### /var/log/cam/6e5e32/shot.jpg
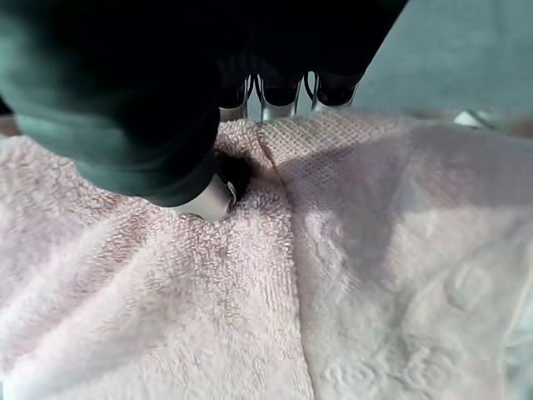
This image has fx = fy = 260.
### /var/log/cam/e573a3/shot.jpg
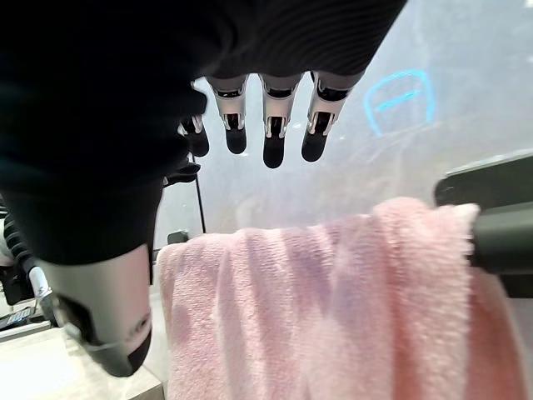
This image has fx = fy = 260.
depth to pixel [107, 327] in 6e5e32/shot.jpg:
0.111 m
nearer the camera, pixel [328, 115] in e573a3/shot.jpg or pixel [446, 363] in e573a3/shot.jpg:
pixel [446, 363] in e573a3/shot.jpg
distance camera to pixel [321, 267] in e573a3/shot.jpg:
0.134 m
